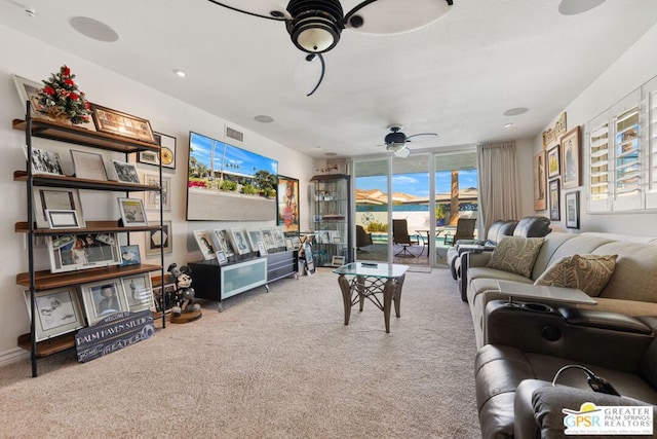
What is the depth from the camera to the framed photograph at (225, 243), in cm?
382.0
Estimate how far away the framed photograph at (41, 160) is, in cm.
223.4
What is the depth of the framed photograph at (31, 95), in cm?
218.4
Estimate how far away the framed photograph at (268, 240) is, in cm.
473.4
